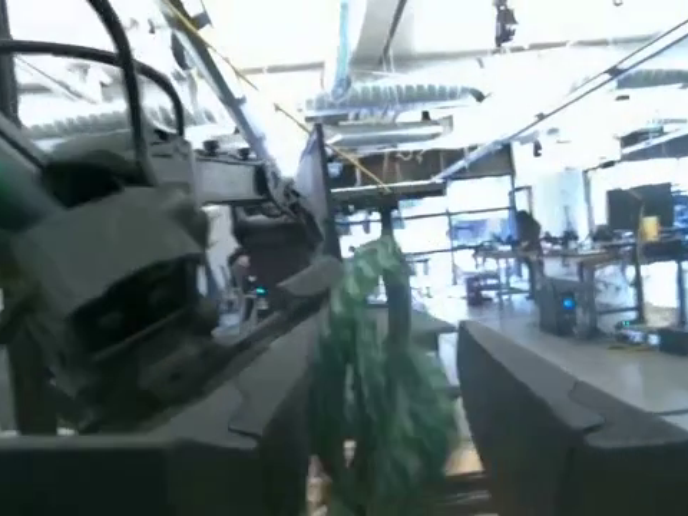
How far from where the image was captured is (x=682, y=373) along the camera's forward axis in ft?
11.499

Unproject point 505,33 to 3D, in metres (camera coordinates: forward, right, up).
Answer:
(4.077, 1.418, 1.973)

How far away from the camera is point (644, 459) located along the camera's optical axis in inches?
1.96

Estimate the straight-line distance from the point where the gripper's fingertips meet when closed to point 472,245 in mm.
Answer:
5221

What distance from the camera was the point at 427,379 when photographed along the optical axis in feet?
0.342

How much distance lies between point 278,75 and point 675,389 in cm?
421.0

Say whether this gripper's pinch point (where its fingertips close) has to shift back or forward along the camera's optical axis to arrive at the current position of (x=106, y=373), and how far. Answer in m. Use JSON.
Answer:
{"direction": "forward", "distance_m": 0.058}

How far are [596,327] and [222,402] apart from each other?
5319mm

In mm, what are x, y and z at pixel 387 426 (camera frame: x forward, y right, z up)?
(102, 10, -37)

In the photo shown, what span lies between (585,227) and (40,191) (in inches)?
212.04

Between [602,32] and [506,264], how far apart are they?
234.5cm

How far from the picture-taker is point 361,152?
532.5 cm

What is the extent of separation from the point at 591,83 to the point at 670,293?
2.066m

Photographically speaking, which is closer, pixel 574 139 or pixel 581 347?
pixel 581 347

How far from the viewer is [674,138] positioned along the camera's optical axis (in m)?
4.579

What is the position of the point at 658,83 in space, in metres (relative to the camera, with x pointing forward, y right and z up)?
(4.489, 3.072, 1.701)

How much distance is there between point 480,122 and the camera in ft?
16.737

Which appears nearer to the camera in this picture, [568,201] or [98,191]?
[98,191]

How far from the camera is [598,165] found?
4.852 meters

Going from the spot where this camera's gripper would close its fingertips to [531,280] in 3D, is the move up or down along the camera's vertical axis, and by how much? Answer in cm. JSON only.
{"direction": "down", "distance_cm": 22.2}

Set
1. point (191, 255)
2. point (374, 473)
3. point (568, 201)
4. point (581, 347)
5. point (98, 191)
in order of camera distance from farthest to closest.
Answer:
1. point (568, 201)
2. point (581, 347)
3. point (98, 191)
4. point (191, 255)
5. point (374, 473)

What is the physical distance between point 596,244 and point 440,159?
6.066 ft

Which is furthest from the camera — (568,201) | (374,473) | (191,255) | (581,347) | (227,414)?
(568,201)

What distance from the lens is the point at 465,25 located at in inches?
158.41

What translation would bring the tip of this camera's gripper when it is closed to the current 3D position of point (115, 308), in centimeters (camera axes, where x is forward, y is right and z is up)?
(5.2, -9.1, 0.2)

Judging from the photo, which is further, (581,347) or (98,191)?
(581,347)

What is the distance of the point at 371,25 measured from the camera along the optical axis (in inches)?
151.82
